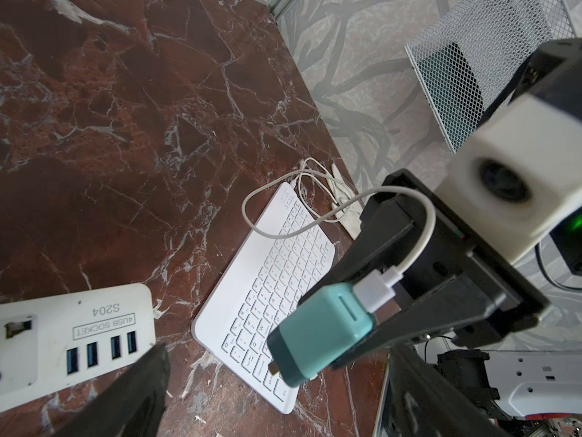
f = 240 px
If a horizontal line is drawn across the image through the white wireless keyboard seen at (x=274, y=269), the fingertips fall below it.
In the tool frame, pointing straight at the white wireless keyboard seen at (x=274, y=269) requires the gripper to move down.
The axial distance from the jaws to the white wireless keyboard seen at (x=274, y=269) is 19 centimeters.
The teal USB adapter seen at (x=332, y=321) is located 3 centimeters from the end effector's fingertips.
